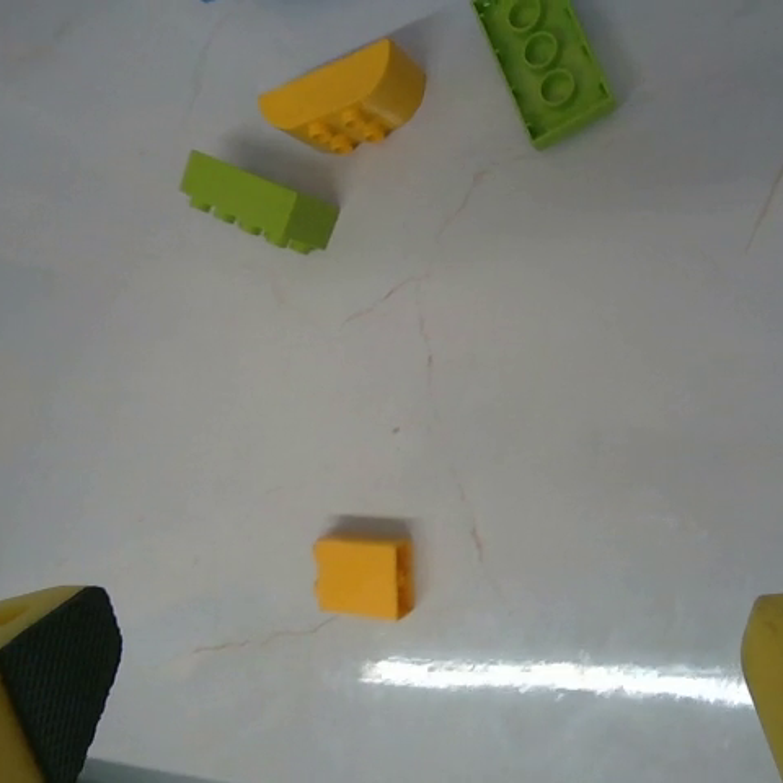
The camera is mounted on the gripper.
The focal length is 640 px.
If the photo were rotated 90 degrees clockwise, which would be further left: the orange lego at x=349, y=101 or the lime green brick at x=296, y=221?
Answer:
the lime green brick
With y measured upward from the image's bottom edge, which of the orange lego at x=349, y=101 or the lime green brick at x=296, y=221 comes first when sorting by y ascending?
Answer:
the lime green brick
